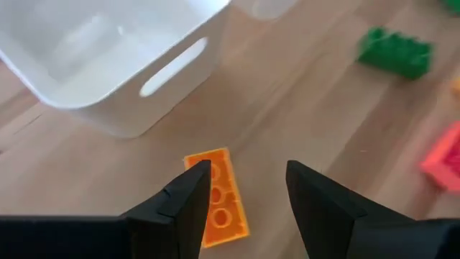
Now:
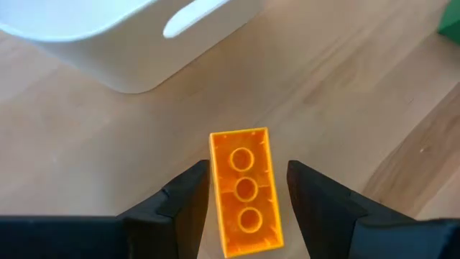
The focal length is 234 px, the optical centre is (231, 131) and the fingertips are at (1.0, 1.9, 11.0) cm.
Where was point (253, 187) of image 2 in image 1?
[220, 193]
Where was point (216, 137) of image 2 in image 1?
[190, 158]
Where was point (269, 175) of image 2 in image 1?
[233, 183]
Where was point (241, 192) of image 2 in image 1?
[212, 197]
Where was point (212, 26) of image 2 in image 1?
[180, 83]
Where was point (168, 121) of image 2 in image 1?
[158, 155]
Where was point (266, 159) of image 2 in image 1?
[229, 171]
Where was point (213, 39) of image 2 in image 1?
[185, 91]
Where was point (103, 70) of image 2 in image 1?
[108, 122]
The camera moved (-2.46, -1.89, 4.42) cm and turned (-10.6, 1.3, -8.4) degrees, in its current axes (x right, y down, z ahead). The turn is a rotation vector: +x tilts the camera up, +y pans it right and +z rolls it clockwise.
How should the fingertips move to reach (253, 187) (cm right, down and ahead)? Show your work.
Match in image 1: (220, 193)
Lens distortion: small
With the camera's turn undone = (220, 193) rotated by (10.6, -1.3, 8.4) degrees = (210, 146)
Disparity in x = 210 - 253 = -43 px
Pixels from centre = 210 - 231 = -21 px
Depth = (focal length × move right - pixels from centre × move ahead) / disparity = (234 × (-2.46) - (-21) × 4.42) / (-43) = (-575.64 - (-92.82)) / (-43) = -482.82 / (-43) = 11.2 cm
Right of the camera = (x - centre x) × depth / focal length = (253 - 231) × 11.2 / 234 = 1.1 cm
Down from the camera = (y - centre y) × depth / focal length = (187 - 131) × 11.2 / 234 = 2.7 cm
From the fingertips = (right, down, depth) - fingertips = (1.1, 2.7, 11.2) - (1.0, 1.9, 11.0) = (0.1, 0.8, 0.2) cm
If I closed now, would that point be between the fingertips? yes
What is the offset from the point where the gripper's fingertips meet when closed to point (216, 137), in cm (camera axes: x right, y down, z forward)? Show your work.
Match in image 1: (190, 158)
Lens distortion: small
With the camera's turn undone = (190, 158) rotated by (10.6, -1.3, 8.4) degrees = (184, 108)
Disparity in x = 184 - 216 = -32 px
Pixels from centre = 184 - 231 = -47 px
Depth = (focal length × move right - pixels from centre × move ahead) / disparity = (234 × (-2.46) - (-47) × 4.42) / (-32) = (-575.64 - (-207.74)) / (-32) = -367.9 / (-32) = 11.5 cm
Right of the camera = (x - centre x) × depth / focal length = (216 - 231) × 11.5 / 234 = -0.7 cm
Down from the camera = (y - centre y) × depth / focal length = (137 - 131) × 11.5 / 234 = 0.3 cm
From the fingertips = (right, down, depth) - fingertips = (-0.7, 0.3, 11.5) - (1.0, 1.9, 11.0) = (-1.7, -1.6, 0.5) cm
If I closed now, would that point be between the fingertips? maybe
